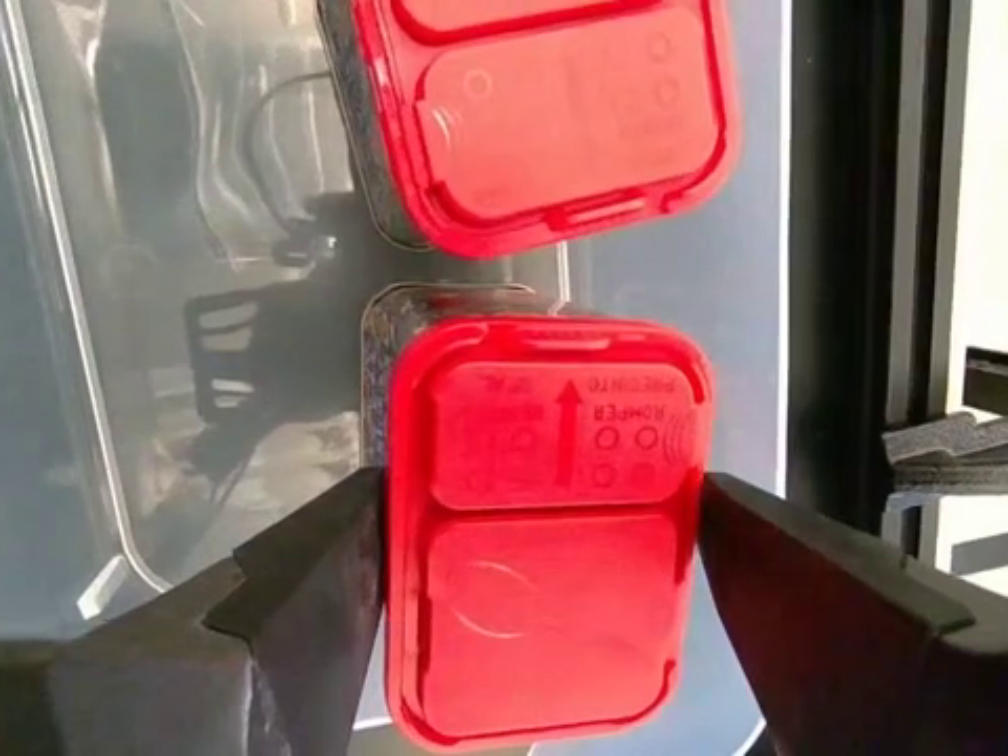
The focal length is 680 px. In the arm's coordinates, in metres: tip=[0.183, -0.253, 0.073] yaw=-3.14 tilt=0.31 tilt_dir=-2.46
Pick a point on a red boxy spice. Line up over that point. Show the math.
Red boxy spice: at (544, 551)
Where the gripper would land: (554, 500)
Gap right in the picture: about -0.007 m
Gap up in the picture: about -0.001 m
Picture right, in the arm's axes = (cos(yaw), sin(yaw)) = (cos(-3.14), sin(-3.14)) = (-1.000, -0.002)
Picture up, in the arm's axes = (-sin(yaw), cos(yaw)) = (0.002, -1.000)
Move = gap right * picture right + gap up * picture up = -0.007 * (-1.000, -0.002) + (-0.001) * (0.002, -1.000) = (0.007, 0.001) m
New position = tip + move = (0.183, -0.253) + (0.007, 0.001) = (0.190, -0.252) m
Distance to move = sqrt(0.007^2 + 0.001^2) = 0.007 m
Lined up to begin with (within 0.02 m)? 0.007 < 0.02, so yes
